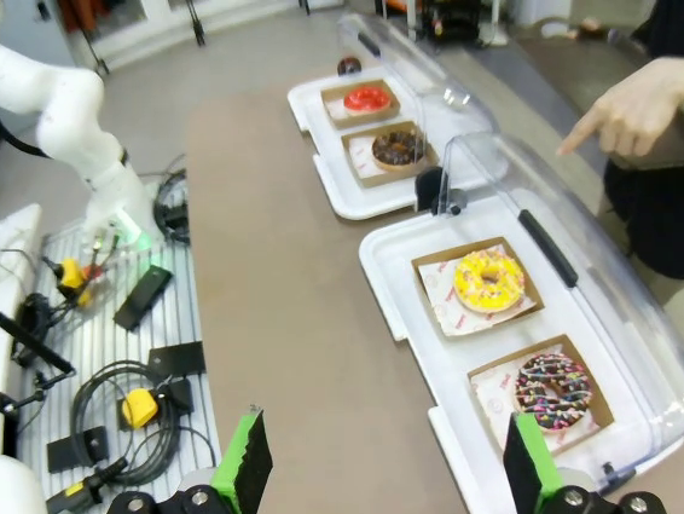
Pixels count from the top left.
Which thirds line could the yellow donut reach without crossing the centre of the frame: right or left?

right

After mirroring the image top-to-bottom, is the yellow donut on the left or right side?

right

